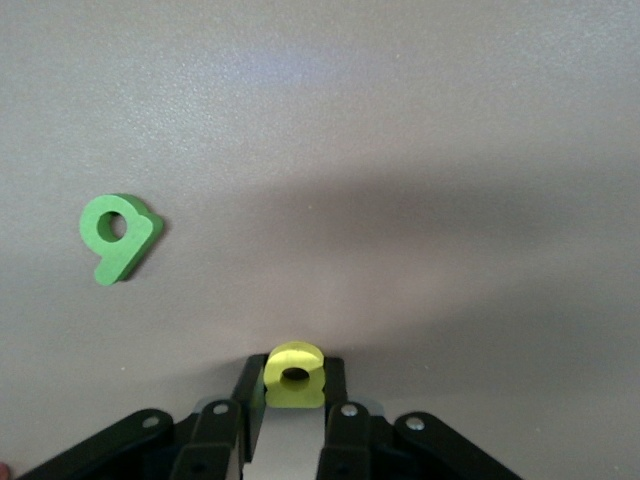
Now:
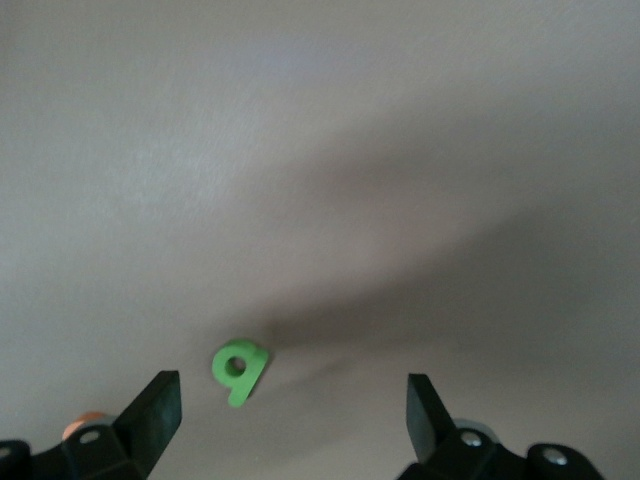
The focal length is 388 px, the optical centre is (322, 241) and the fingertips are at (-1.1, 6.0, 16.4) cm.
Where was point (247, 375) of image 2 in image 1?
[126, 242]
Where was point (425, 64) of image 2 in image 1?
out of view
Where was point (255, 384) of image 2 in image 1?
[135, 259]
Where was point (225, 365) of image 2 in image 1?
[99, 221]
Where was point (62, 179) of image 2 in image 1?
out of view
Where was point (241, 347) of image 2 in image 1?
[125, 201]
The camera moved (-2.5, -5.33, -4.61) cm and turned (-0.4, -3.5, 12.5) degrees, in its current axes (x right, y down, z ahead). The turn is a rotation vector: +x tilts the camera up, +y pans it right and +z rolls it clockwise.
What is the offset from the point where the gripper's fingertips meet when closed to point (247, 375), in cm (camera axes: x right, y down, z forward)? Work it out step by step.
Match in image 1: (126, 242)
Lens distortion: small
Corrected for the turn = (126, 242) rotated by (0.4, 3.5, -12.5) degrees = (159, 278)
Parallax in y = 278 - 375 = -97 px
Pixels from centre = 278 - 241 = 37 px
Depth = (focal length * move down - pixels from centre * move ahead) / parallax = (388 * (-5.33) - 37 * (-4.61)) / (-97) = (-2068.04 - (-170.57)) / (-97) = -1897.47 / (-97) = 19.6 cm
Right of the camera = (x - centre x) * depth / focal length = (247 - 322) * 19.6 / 388 = -3.8 cm
Down from the camera = (y - centre y) * depth / focal length = (375 - 241) * 19.6 / 388 = 6.8 cm
Offset = (right, down, depth) - fingertips = (-3.8, 6.8, 19.6) - (-1.1, 6.0, 16.4) = (-2.7, 0.8, 3.2) cm
Between the fingers? no
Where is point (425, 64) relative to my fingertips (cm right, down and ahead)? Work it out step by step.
Match in image 1: out of view, so can't triangulate
Estimated depth: about 16.7 cm
Right of the camera = (x - centre x) * depth / focal length = (425 - 322) * 16.7 / 388 = 4.4 cm
Down from the camera = (y - centre y) * depth / focal length = (64 - 241) * 16.7 / 388 = -7.6 cm
Offset = (right, down, depth) - fingertips = (4.4, -7.6, 16.7) - (-1.1, 6.0, 16.4) = (5.5, -13.6, 0.3) cm
Between the fingers? no
